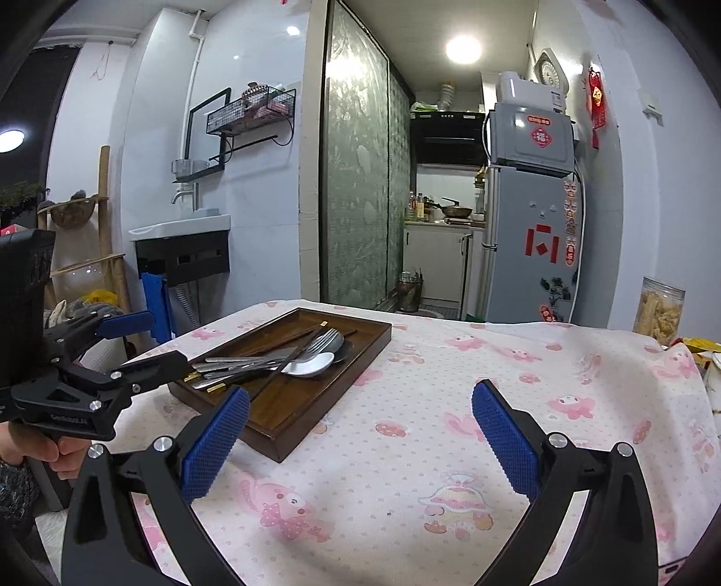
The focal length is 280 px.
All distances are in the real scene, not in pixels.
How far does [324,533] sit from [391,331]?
326mm

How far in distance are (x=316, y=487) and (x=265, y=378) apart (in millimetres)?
156

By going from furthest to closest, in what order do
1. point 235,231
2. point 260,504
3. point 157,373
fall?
1. point 235,231
2. point 260,504
3. point 157,373

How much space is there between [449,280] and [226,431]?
7.808ft

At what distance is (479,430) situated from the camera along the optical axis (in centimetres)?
23.1

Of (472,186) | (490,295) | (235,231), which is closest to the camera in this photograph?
(490,295)

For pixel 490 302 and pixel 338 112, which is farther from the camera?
pixel 338 112

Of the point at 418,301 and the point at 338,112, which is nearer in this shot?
the point at 338,112

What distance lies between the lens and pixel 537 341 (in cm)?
41.5

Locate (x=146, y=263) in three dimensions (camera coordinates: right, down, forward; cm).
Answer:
(-101.7, -19.3, 102.2)

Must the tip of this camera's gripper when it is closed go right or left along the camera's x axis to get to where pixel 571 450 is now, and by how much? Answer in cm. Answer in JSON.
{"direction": "right", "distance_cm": 6.1}

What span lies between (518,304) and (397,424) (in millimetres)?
901

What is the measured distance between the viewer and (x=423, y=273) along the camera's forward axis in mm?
2392

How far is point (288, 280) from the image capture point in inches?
40.83

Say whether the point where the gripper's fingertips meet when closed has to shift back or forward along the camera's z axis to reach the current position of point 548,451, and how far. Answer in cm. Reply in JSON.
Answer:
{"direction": "back", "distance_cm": 7.1}

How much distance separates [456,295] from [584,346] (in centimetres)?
206.2

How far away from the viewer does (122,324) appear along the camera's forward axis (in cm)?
17.5

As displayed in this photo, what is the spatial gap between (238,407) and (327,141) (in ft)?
4.12

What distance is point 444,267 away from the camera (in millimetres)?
2293

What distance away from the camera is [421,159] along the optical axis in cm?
252.1

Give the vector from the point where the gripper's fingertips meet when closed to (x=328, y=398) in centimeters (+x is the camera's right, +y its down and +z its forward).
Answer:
(-3.2, 5.8, 13.7)

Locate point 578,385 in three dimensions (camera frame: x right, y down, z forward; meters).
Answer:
(0.296, 0.110, 0.274)

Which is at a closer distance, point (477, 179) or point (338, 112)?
point (338, 112)

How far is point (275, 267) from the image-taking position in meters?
1.05

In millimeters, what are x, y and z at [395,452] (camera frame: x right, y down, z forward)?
(31, 128, 213)

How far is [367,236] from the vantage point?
1679 mm

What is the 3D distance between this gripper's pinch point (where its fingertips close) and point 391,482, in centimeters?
11.7
